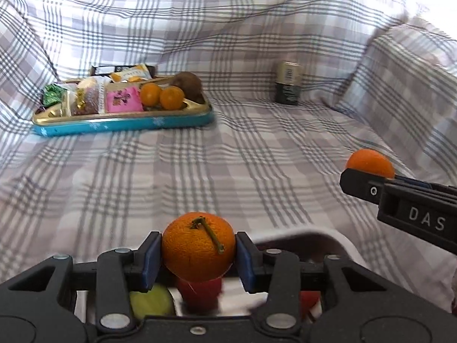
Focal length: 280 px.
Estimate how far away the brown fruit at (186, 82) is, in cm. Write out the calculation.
Real size ≈ 6.3 cm
Edge pixels: (176, 73), (204, 98)
Size in the image = sqrt((204 - 176)^2 + (98 - 73)^2) = 38 px
Depth = focal length * real size / size in the image = 280 * 6.3 / 38 = 46.4 cm
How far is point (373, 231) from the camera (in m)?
0.28
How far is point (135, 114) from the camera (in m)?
0.41
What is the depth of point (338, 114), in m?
0.54
